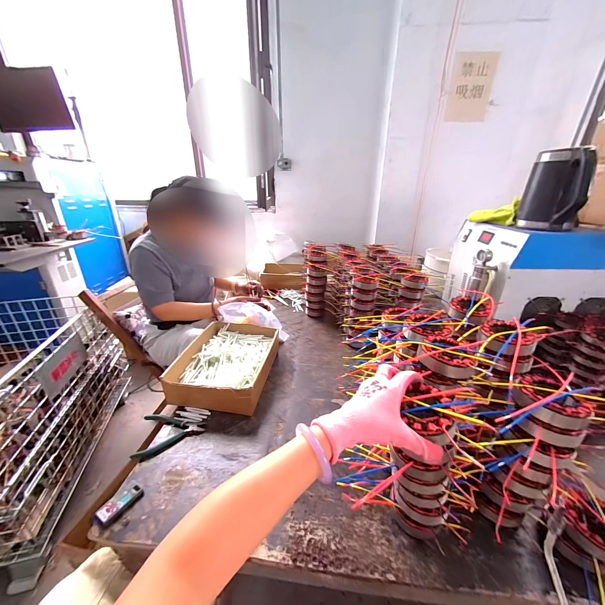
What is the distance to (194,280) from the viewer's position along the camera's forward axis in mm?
1124

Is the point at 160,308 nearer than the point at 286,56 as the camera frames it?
Yes

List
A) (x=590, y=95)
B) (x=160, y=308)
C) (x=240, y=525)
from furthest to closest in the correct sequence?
(x=590, y=95)
(x=160, y=308)
(x=240, y=525)

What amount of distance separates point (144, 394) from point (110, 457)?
1.158ft

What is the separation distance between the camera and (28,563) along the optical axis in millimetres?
790

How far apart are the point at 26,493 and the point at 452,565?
1095mm

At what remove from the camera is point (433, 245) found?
1785 mm

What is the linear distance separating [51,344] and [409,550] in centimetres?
115.5

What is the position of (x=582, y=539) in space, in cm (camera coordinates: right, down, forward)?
(43.0, 36.4, 40.5)

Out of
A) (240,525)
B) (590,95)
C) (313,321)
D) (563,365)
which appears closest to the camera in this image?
(240,525)

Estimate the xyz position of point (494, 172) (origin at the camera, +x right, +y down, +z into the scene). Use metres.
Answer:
(1.084, -0.733, 1.489)

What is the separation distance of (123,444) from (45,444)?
0.521 metres

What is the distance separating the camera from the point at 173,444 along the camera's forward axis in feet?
1.955

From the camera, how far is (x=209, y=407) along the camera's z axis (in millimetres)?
667

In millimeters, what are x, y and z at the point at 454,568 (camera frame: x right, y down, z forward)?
(237, 414, 411)

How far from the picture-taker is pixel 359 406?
0.334m

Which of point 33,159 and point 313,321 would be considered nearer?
point 313,321

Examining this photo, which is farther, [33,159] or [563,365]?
[33,159]

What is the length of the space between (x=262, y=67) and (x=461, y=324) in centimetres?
160.2

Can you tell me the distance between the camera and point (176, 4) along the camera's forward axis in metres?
1.600

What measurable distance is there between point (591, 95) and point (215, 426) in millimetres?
2642

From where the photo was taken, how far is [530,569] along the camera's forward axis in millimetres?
414

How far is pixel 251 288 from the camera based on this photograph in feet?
3.793
